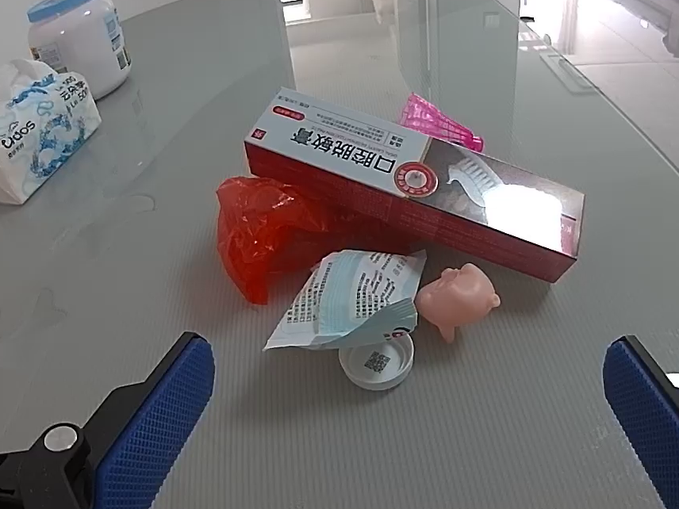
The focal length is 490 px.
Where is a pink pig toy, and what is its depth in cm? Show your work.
Position in the image: (458, 302)
Endpoints: (428, 322), (487, 276)
Size in the image = sqrt((487 - 428)^2 + (322 - 276)^2) = 75 px
Real size: about 4.1 cm
Depth = focal length * real size / size in the image = 490 * 4.1 / 75 = 26.8 cm
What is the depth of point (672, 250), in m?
0.310
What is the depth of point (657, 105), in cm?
200.2
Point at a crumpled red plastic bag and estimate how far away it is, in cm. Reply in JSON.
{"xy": [271, 239], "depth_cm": 27.4}
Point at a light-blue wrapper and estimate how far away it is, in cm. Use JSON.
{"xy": [351, 302], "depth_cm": 22.5}
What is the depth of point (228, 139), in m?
0.456
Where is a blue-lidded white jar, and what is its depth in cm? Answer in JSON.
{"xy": [77, 36], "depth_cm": 50.6}
